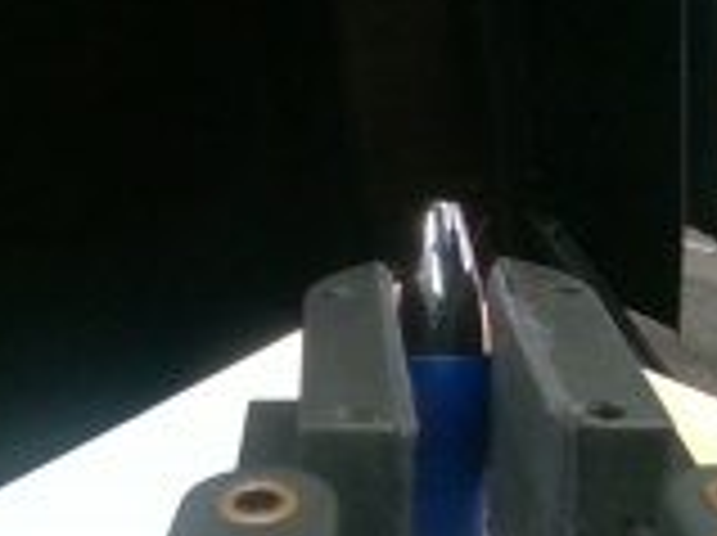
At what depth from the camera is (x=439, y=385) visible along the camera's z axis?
0.094 metres

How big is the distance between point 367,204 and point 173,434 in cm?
85.0

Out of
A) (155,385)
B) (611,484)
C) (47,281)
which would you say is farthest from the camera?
(155,385)

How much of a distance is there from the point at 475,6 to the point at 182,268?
51.2 cm

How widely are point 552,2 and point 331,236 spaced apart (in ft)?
1.402

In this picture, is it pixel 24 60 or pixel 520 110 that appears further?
pixel 520 110

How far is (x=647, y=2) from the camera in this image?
1180mm

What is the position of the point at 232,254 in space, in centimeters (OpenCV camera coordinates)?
(-16.6, -1.7, 128.8)

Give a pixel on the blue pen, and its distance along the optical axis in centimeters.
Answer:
(444, 475), 9.4 centimeters

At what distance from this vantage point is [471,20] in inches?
51.51

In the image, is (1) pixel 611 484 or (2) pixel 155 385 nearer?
(1) pixel 611 484

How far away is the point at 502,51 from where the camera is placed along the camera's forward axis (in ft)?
4.355

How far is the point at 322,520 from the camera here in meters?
0.067

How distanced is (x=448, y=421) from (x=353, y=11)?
1200 mm

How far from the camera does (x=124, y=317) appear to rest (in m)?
1.213

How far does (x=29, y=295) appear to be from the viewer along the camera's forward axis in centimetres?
113.5

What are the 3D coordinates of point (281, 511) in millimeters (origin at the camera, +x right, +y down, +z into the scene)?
(-5, 17, 68)

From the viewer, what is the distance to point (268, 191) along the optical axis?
51.03 inches
